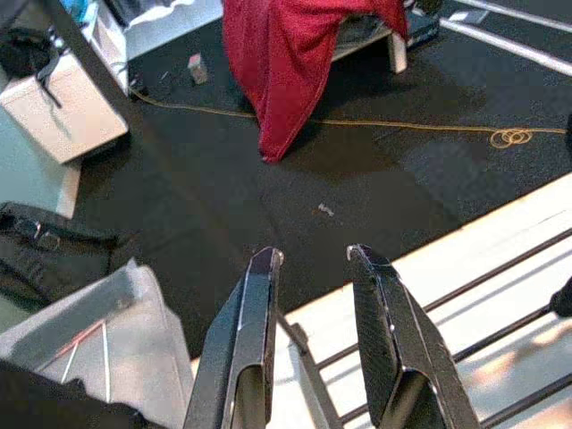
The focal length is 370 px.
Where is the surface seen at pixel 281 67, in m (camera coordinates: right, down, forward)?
(-0.024, -0.491, 1.210)

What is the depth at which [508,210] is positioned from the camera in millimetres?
973

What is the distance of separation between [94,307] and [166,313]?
0.136 m

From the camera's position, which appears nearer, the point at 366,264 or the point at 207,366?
the point at 207,366

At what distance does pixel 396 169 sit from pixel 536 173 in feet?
1.273

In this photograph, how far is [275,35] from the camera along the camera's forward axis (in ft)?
3.852

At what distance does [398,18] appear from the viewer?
1.158 meters

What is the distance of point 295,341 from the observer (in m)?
0.728

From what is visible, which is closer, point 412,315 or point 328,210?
point 412,315

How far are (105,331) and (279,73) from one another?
0.940 m

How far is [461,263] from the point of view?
0.934 metres

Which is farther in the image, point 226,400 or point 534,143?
point 534,143

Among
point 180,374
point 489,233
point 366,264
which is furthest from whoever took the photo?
point 489,233

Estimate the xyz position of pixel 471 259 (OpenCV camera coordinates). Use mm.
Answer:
(475, 119, 933)

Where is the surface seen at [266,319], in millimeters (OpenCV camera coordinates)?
(-5, 22, 77)

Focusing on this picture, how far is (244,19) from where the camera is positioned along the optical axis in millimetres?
1410

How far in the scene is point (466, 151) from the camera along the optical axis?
113.2 cm

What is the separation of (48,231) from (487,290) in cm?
121.9

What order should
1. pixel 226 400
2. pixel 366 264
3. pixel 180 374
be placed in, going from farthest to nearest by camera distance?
pixel 180 374
pixel 366 264
pixel 226 400

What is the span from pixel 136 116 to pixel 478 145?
108.8 centimetres

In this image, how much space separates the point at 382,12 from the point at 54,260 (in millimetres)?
1265

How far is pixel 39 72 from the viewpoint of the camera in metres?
1.402

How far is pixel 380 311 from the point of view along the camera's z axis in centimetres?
8.0
